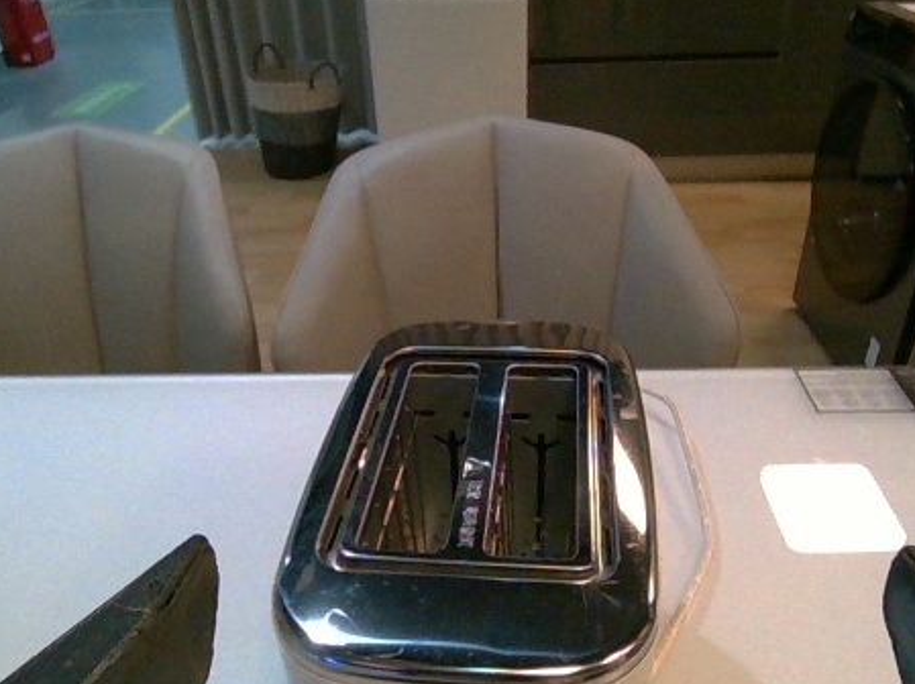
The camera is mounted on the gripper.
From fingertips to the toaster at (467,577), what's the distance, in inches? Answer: 8.5 inches
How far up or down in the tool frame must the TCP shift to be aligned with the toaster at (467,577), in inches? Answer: down: 5.8 inches
